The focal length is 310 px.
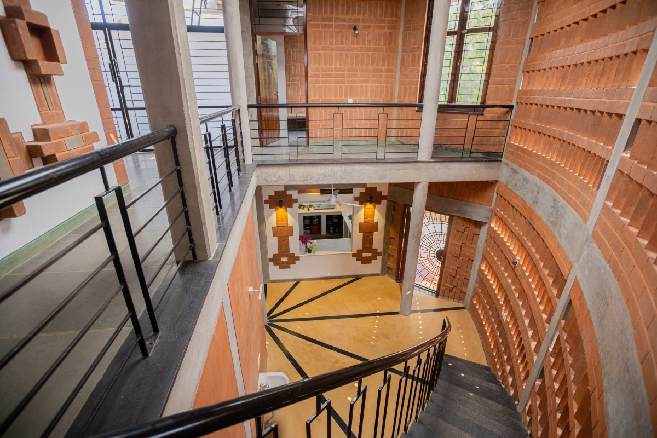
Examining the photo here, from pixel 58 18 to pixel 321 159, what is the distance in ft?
10.1

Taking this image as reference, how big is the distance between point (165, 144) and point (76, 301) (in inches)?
35.0

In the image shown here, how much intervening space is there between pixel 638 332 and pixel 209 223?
242 centimetres

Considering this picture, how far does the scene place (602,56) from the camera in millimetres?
2557

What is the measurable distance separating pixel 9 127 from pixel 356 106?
3163mm

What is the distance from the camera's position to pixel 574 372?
2.50 meters

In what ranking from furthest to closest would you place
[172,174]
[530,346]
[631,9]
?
[530,346], [631,9], [172,174]

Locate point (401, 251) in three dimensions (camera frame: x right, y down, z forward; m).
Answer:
(1.62, 0.73, 6.93)

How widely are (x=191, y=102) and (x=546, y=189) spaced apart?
11.7 feet

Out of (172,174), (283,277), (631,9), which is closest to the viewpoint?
(172,174)

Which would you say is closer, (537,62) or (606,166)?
(606,166)

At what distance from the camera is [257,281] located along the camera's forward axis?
4309mm

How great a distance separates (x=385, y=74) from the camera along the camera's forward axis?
20.3 feet

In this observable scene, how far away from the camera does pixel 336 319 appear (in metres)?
5.80

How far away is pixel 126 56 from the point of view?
5809 mm

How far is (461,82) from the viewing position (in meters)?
5.28

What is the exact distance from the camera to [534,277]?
141 inches

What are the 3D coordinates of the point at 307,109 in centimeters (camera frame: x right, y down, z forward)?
(-43, -226, 636)

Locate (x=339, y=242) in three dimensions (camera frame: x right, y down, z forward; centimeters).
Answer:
(25, 56, 731)

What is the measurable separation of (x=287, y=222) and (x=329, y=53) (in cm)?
342

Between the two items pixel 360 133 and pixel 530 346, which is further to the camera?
pixel 360 133

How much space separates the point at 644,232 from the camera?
5.97ft

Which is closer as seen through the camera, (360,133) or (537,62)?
(537,62)
